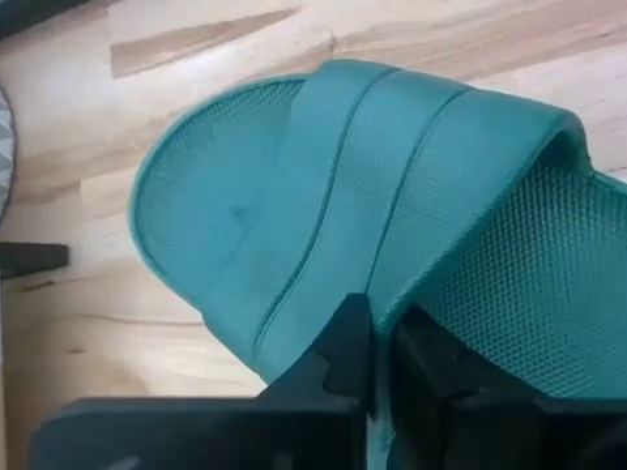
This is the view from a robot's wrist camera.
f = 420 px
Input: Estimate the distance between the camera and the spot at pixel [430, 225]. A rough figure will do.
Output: about 10 centimeters
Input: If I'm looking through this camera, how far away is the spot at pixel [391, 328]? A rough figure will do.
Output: about 9 centimeters
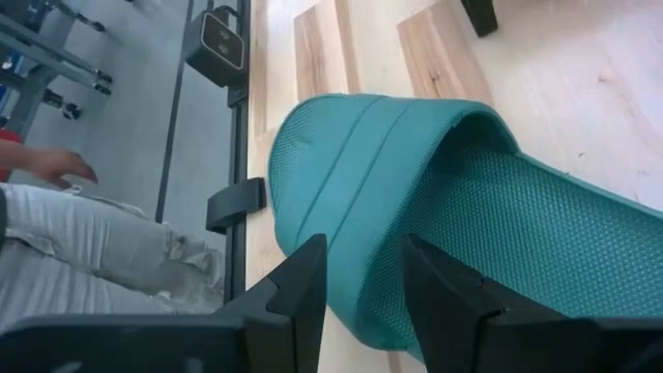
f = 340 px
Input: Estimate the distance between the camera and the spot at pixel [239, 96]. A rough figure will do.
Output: about 31 centimeters
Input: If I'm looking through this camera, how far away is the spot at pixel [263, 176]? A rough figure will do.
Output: about 26 centimeters
